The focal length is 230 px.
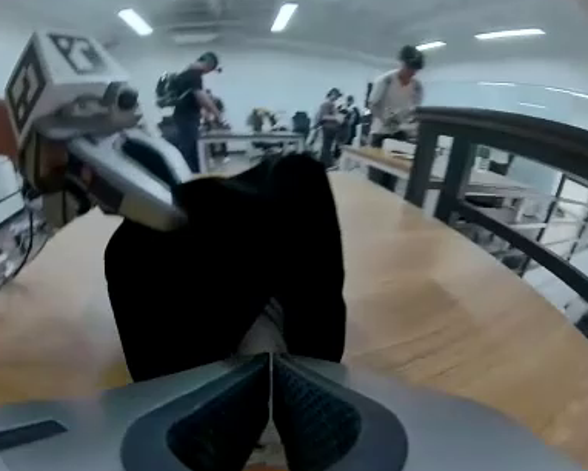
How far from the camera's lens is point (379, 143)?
1.982 meters

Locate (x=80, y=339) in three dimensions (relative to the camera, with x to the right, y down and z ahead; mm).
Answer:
(-201, 100, 158)

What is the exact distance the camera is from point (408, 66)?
1.538 m

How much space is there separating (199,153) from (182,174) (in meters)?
2.638

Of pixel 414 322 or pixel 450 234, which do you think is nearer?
pixel 414 322

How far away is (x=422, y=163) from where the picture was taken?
26.19 inches

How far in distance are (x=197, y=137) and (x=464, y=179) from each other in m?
2.596

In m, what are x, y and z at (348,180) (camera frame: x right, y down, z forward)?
(0.171, -0.170, 0.713)

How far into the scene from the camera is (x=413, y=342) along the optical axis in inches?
8.02

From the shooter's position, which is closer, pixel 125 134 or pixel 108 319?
pixel 125 134

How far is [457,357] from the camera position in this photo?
186 millimetres

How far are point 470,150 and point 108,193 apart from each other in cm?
69.2

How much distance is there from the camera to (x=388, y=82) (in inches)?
67.09

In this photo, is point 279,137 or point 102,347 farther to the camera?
point 279,137

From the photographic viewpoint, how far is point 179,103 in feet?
7.215

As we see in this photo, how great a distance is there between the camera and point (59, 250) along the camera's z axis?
27.5 centimetres

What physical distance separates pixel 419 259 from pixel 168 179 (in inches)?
13.71
